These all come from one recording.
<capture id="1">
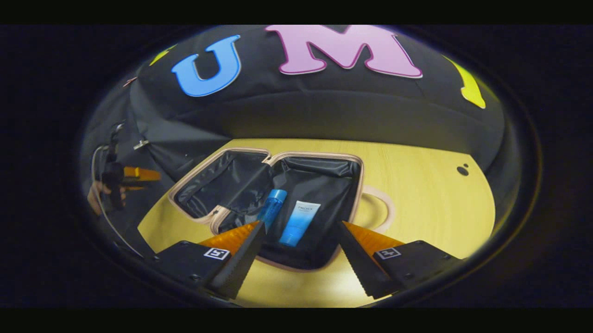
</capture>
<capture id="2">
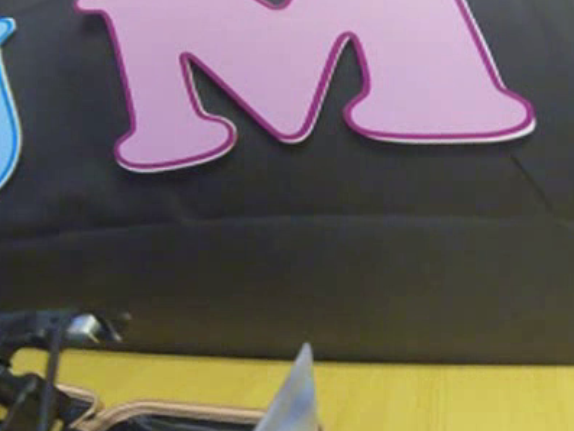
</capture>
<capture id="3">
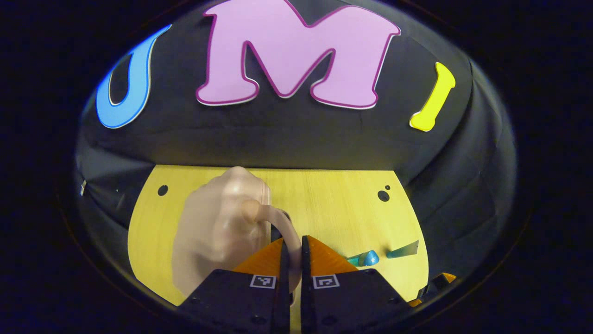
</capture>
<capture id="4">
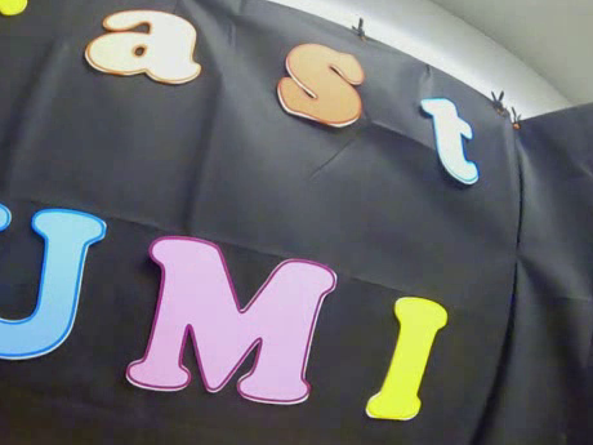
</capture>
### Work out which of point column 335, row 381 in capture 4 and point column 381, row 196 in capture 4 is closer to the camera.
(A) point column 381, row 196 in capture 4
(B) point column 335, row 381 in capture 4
(B)

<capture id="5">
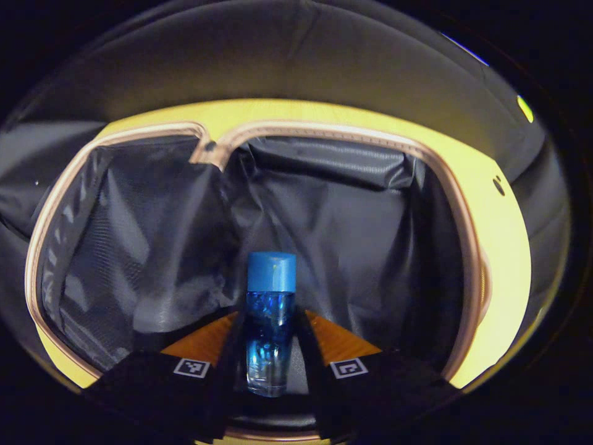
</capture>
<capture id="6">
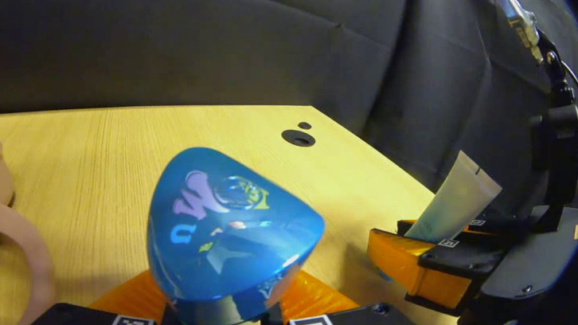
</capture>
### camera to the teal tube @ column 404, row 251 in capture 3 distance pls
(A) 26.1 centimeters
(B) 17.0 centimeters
(A)

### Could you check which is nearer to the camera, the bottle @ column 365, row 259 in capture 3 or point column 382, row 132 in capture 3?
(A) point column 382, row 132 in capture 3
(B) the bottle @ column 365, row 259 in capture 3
(B)

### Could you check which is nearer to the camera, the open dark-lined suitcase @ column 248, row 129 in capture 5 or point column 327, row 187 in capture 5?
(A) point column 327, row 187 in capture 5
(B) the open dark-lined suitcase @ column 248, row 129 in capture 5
(B)

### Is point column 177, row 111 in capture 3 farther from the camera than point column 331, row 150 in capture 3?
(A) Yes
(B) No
(B)

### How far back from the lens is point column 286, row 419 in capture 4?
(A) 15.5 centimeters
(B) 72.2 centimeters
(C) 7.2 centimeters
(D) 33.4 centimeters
(B)

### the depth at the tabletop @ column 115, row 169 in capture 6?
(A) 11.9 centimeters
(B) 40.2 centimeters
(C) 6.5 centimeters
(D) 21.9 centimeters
(D)

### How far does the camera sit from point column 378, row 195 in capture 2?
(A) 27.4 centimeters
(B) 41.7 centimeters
(B)

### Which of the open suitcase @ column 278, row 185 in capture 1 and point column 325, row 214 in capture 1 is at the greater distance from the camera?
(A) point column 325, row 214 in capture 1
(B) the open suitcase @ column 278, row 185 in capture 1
(B)

